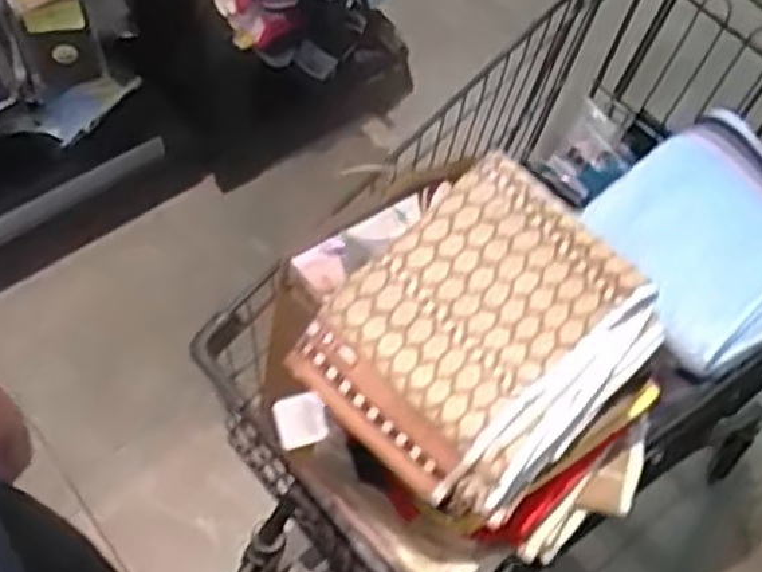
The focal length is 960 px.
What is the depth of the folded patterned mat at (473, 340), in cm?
66.2
